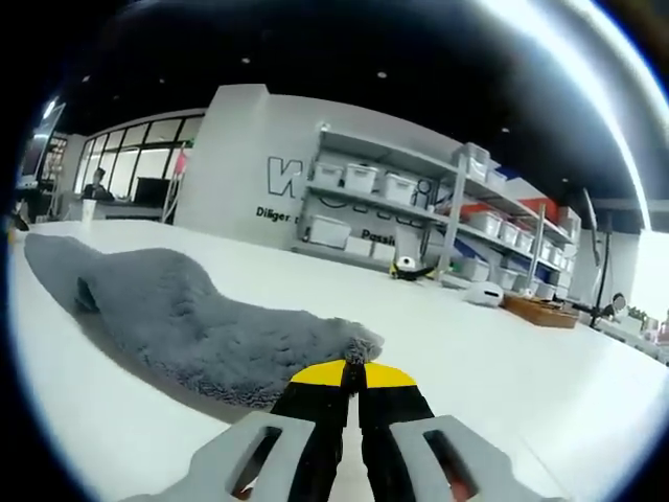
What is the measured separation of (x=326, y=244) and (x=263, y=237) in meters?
0.855

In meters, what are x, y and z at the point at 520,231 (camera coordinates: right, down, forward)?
(2.216, -0.385, 2.183)

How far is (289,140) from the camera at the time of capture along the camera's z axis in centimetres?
236.0

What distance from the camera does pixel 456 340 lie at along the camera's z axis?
31.4 centimetres

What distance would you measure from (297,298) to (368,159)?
2.471m

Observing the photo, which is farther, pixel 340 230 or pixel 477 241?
pixel 477 241

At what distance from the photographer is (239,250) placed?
676mm

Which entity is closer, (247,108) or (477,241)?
(247,108)

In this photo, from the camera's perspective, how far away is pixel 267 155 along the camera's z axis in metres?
2.352

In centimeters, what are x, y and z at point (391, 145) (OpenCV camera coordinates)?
(43.1, -112.6, 191.3)

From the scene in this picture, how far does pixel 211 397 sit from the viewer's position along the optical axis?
0.334 feet

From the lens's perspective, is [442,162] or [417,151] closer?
[442,162]

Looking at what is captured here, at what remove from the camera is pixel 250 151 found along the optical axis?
2295 millimetres

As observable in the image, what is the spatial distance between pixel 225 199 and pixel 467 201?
125.05 inches

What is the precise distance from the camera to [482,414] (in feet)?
0.442

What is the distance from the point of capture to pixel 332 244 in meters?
2.221

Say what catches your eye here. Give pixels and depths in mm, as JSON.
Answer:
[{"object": "shelves", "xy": [416, 211], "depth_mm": 1980}]

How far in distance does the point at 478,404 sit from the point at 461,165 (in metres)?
2.367
